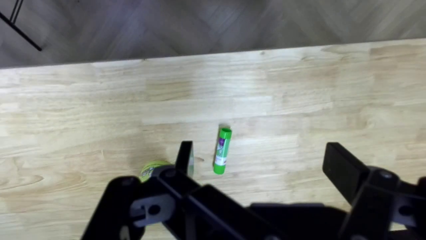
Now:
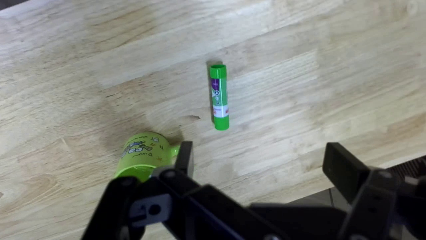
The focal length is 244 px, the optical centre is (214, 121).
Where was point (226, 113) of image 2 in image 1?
[224, 163]
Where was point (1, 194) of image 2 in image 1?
[42, 178]
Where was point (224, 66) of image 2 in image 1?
[230, 130]
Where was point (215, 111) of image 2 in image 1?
[216, 159]
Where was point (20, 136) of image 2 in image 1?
[73, 142]
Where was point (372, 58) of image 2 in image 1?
hidden
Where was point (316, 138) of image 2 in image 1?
[287, 196]
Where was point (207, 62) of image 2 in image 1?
[219, 124]
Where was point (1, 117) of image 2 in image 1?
[66, 126]
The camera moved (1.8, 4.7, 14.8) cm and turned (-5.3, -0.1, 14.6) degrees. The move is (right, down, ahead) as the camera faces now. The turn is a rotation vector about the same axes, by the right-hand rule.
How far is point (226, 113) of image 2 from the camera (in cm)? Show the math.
Same point in image 1: (224, 163)
Lens distortion: small
Without the rotation = (224, 163) rotated by (5.3, 0.1, -14.6) degrees = (232, 136)
Disparity in y = 136 − 113 = 23 px
Pixels from centre = 136 − 121 = 15 px
Depth = (focal length × move down − pixels from centre × move ahead) ÷ disparity = (244 × 4.7 − 15 × 14.8) ÷ 23 = (1146.8 − 222) ÷ 23 = 924.8 ÷ 23 = 40.2 cm
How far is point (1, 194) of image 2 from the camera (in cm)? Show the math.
Same point in image 1: (42, 178)
Lens distortion: small
Without the rotation = (42, 178) rotated by (5.3, 0.1, -14.6) degrees = (63, 195)
Disparity in x = 63 − 1 = 62 px
Pixels from centre = 63 − 214 = -151 px
Depth = (focal length × move right − pixels from centre × move ahead) ÷ disparity = (244 × 1.8 − (-151) × 14.8) ÷ 62 = (439.2 − (-2234.8)) ÷ 62 = 2674 ÷ 62 = 43.1 cm
